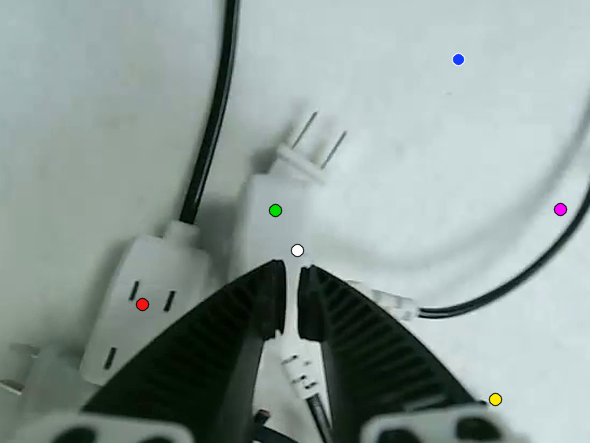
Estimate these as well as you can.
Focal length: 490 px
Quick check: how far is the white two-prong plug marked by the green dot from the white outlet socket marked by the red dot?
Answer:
As the crow flies, the white two-prong plug marked by the green dot to the white outlet socket marked by the red dot is 5.6 centimetres.
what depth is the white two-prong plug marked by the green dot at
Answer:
Looking through the camera, the white two-prong plug marked by the green dot is about 17.2 centimetres away.
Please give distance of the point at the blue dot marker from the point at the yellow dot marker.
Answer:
As the crow flies, the point at the blue dot marker to the point at the yellow dot marker is 12.8 centimetres.
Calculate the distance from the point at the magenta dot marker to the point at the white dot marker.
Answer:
As the crow flies, the point at the magenta dot marker to the point at the white dot marker is 10.2 centimetres.
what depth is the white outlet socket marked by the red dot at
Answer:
Measured from the camera, the white outlet socket marked by the red dot is 17.2 centimetres away.
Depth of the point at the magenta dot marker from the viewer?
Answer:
The point at the magenta dot marker is at a depth of 18.4 centimetres.
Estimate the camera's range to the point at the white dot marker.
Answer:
In camera coordinates, the point at the white dot marker has a depth of 17.0 centimetres.
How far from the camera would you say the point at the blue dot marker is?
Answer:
The estimated depth of the point at the blue dot marker from the camera is 18.7 centimetres.
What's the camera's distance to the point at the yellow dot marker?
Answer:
Seen from the camera, the point at the yellow dot marker lies at a depth of 18.1 centimetres.
